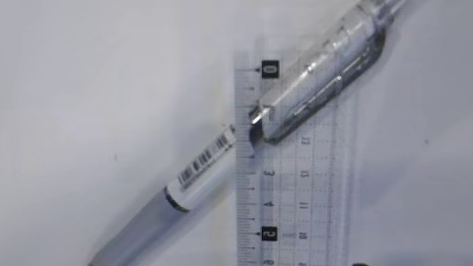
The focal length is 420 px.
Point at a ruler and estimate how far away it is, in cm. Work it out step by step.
Position in the image: (294, 182)
Edges: (238, 232), (347, 232)
Size in pixels = 347 - 238 = 109 px
Physical size ~ 3.7 cm
Depth = focal length * physical size / size in pixels = 420 * 3.7 / 109 = 14.3 cm
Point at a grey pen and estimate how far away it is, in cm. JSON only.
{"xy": [348, 49], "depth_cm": 11.8}
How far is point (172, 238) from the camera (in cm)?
15.2
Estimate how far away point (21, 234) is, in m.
0.16
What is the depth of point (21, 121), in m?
0.14
